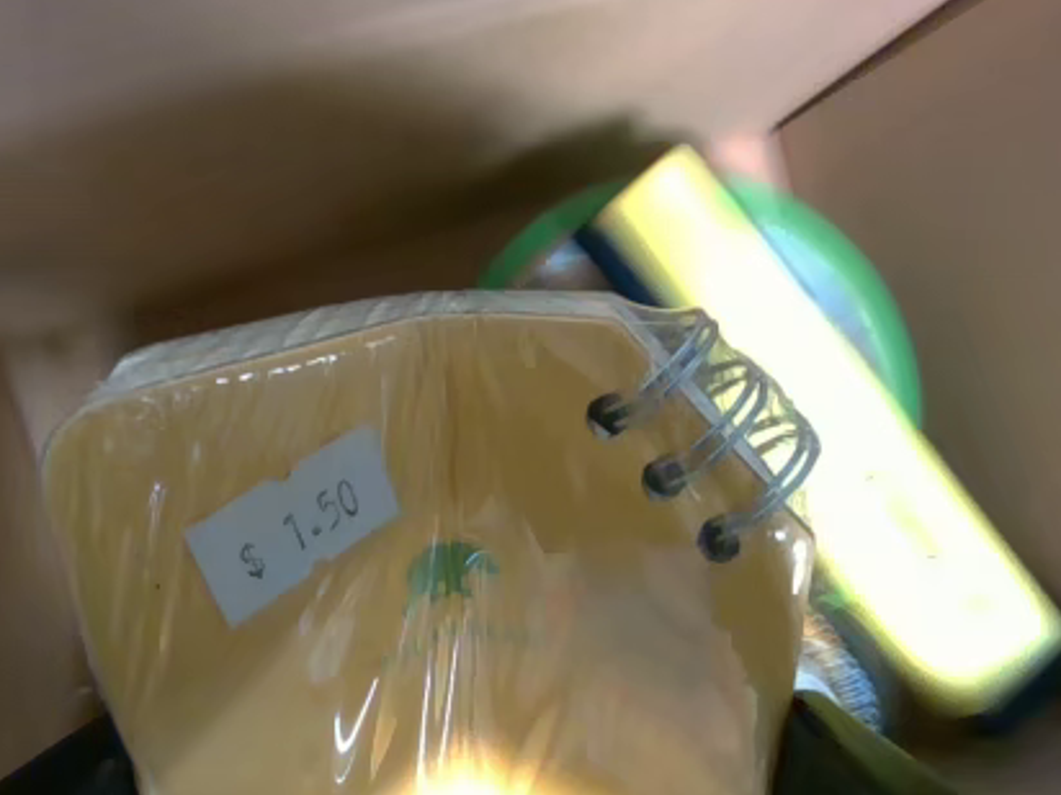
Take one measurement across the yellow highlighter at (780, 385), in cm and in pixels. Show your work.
True size ~ 11.7 cm
Edge pixels: (628, 187), (1017, 693)
Apparent size = sqrt((1017 - 628)**2 + (693 - 187)**2) = 638 px
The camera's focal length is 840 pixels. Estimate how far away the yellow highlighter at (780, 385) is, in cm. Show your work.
Depth = focal length * true size / apparent size = 840 * 11.7 / 638 = 15.4 cm
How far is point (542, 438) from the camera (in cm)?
8.0
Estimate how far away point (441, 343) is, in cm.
7.6
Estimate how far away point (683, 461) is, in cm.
7.9
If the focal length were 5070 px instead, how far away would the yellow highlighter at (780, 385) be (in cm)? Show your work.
Depth = focal length * true size / apparent size = 5070 * 11.7 / 638 = 93.0 cm
